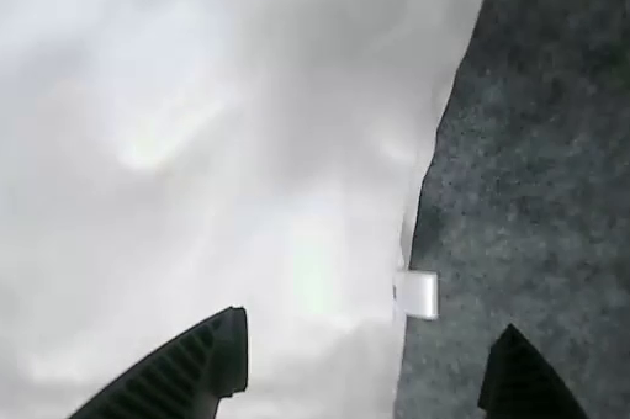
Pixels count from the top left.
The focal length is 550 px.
[request] Nudging the small tag located at <416, 295> so it sits further from the image's vertical centre line means moving it which way, left or right?
[reply] right
[request] Which side of centre would the white shirt located at <189, 186> appear on in a copy of this photo wrongly mirrored left-to-right once, right or left?
[reply] right
[request] Is the left half of the image free of the part of the white shirt located at <189, 186>?
[reply] no
